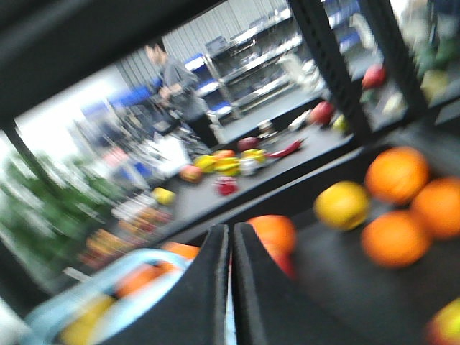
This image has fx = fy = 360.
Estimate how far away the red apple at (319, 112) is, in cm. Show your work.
True size ≈ 7.7 cm
Edge pixels: (312, 110), (331, 117)
Size in the image = √((331 - 312)² + (117 - 110)²) = 20 px
Depth = focal length · true size / size in the image = 360 · 7.7 / 20 = 138.6 cm
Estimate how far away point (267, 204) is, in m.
0.838
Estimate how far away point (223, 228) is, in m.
0.115
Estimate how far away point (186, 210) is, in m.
1.302
